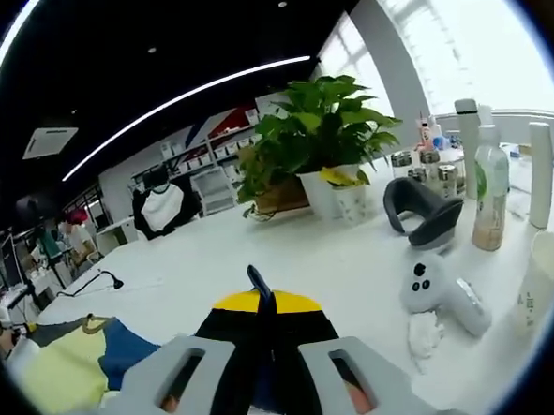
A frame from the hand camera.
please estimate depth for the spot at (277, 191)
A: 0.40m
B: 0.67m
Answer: B
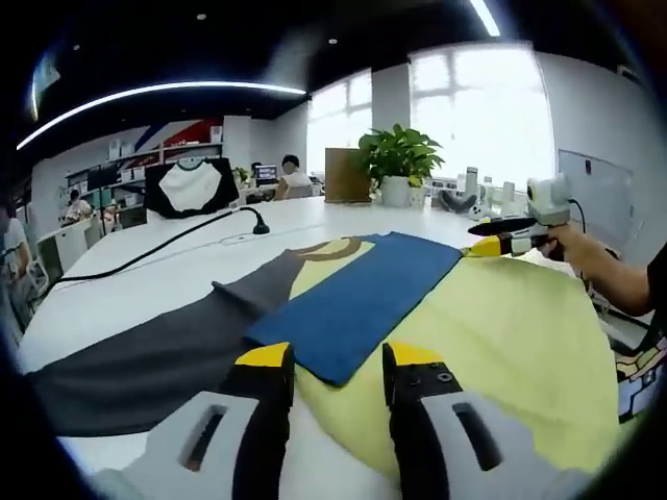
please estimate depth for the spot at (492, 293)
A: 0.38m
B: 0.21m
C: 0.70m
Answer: B
